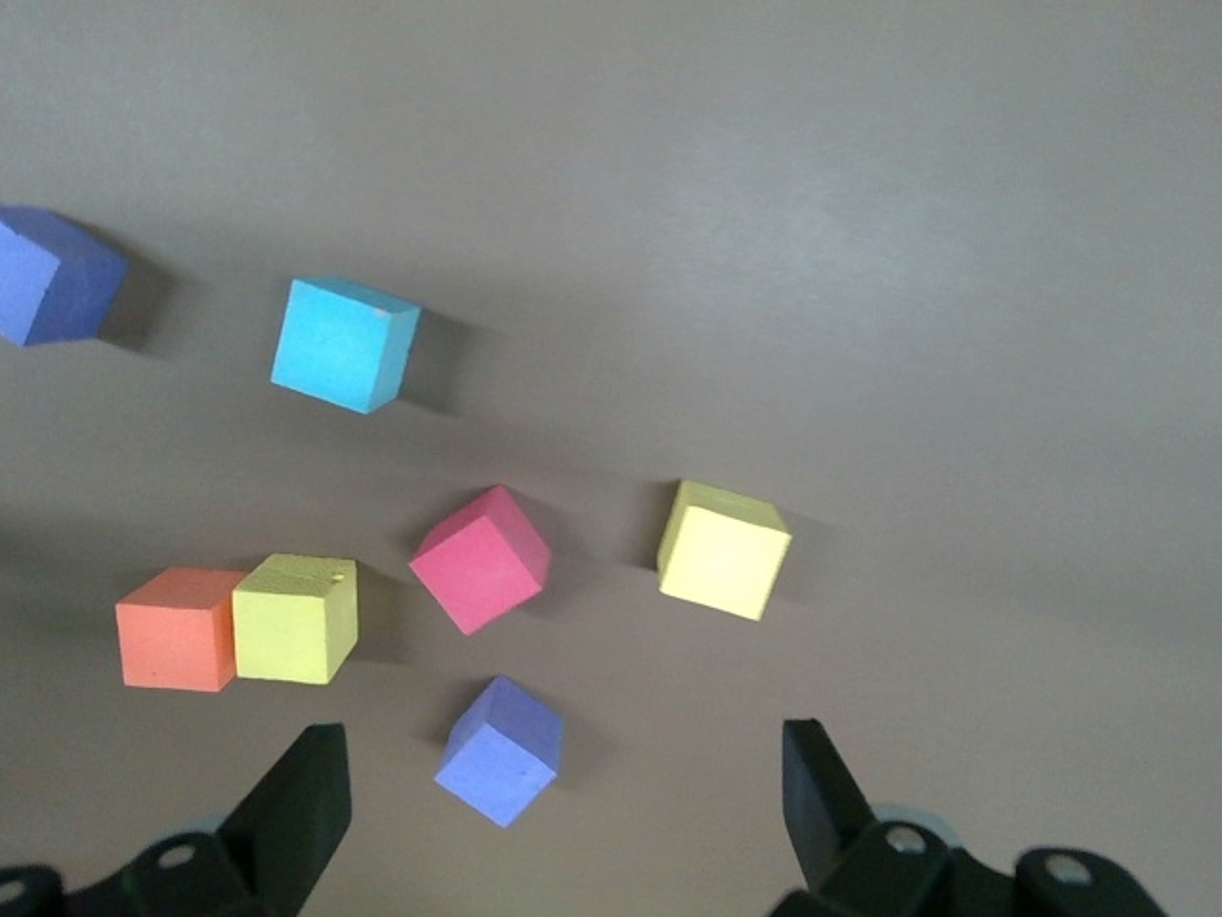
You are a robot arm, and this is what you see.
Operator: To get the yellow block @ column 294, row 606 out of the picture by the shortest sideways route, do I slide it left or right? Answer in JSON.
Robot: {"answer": "left"}
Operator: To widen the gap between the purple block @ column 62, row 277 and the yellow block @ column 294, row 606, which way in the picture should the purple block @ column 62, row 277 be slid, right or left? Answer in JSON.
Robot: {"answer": "left"}
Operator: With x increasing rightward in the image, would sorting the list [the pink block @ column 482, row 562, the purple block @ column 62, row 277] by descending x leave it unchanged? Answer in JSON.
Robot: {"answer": "yes"}
